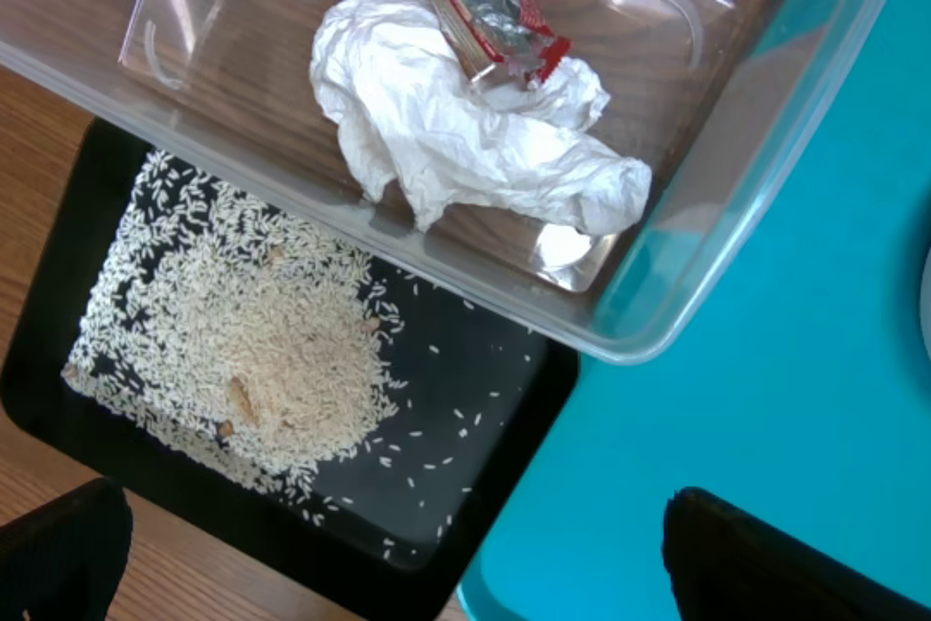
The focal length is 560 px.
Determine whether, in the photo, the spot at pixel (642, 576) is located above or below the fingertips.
below

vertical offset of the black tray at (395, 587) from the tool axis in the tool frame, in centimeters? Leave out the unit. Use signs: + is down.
21.1

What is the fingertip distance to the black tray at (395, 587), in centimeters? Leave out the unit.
25.8

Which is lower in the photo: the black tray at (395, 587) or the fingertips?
the black tray at (395, 587)

